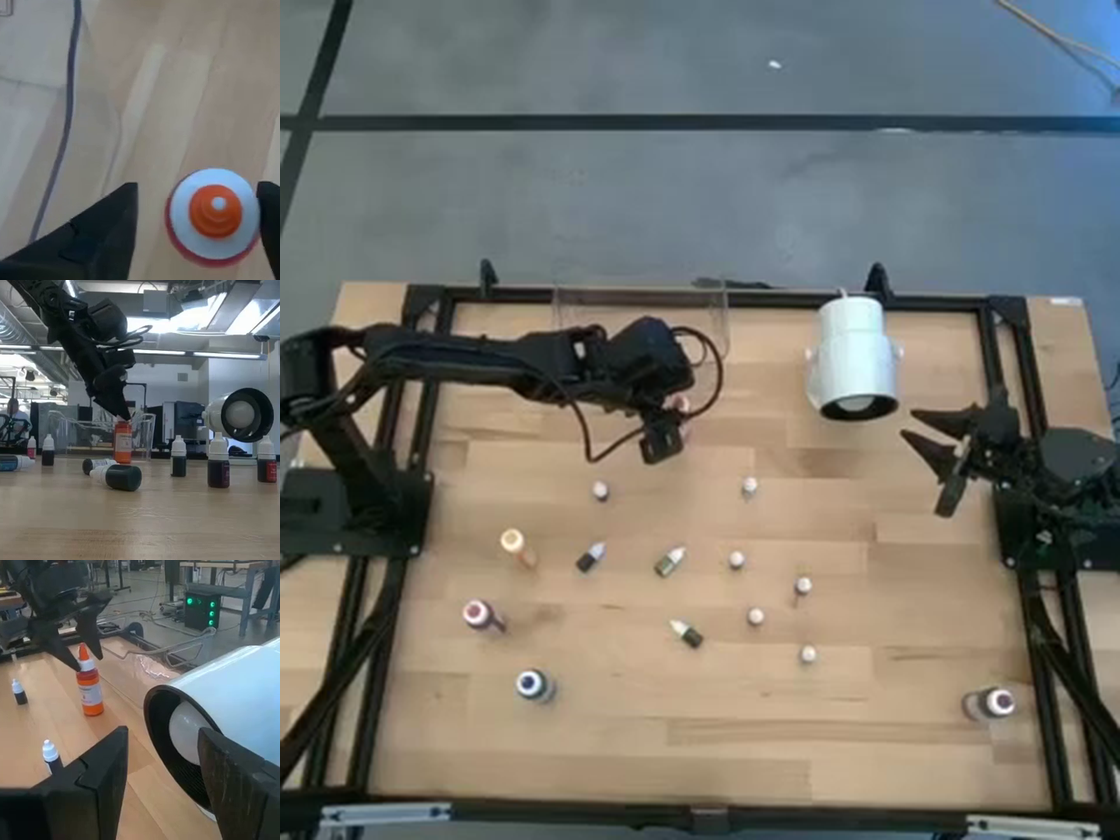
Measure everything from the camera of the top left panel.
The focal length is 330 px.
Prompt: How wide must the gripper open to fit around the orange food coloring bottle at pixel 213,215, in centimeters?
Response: Best guess: 3 centimeters.

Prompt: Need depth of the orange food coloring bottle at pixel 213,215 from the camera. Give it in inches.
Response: About 4 inches.

